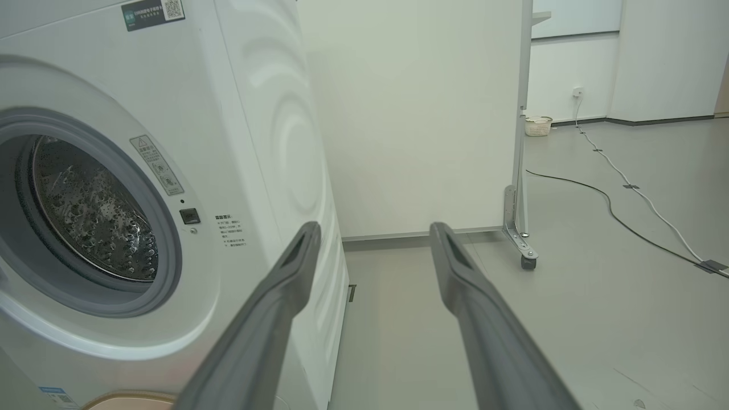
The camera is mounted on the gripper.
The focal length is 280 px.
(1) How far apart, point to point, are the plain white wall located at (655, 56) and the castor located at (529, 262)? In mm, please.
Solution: ~3066 mm.
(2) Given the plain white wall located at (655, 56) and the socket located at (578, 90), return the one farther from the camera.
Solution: The socket.
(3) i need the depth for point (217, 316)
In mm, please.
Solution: ~419 mm.
